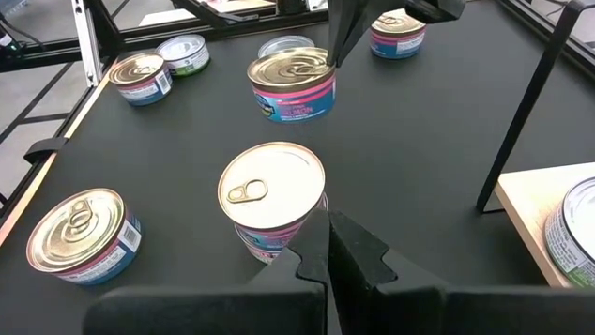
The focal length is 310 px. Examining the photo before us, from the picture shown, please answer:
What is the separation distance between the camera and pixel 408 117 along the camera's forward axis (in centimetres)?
37.7

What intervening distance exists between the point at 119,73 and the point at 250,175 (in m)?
0.347

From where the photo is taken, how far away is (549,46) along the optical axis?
170 millimetres

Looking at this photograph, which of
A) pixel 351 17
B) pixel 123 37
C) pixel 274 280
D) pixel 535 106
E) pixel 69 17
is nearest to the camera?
pixel 274 280

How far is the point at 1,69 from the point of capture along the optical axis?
62.2 cm

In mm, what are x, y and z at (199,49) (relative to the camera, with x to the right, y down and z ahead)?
(-162, -195, 502)

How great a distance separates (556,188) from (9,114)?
294.6 cm

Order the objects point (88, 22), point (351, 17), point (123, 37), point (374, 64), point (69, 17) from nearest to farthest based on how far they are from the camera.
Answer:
point (351, 17) < point (374, 64) < point (88, 22) < point (123, 37) < point (69, 17)

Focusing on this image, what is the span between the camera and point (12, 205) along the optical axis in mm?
369

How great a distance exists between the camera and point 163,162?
0.381m

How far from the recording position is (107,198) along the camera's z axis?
297mm

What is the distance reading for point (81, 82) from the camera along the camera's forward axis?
7.482 ft

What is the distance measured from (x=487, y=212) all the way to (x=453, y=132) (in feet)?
0.356

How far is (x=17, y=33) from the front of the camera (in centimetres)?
64.0

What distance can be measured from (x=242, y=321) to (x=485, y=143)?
37.1 centimetres

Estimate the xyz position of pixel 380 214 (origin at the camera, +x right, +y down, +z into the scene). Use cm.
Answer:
(8.0, 4.5, 29.4)

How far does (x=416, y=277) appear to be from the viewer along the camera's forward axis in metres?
0.061

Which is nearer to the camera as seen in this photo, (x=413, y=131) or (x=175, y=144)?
(x=413, y=131)

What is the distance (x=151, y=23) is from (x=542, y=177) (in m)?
0.741

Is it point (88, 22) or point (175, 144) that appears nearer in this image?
point (175, 144)

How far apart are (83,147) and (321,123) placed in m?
0.331

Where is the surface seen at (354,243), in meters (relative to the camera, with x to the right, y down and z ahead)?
(0.015, 0.019, 0.078)

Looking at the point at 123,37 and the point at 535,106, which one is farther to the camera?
the point at 123,37
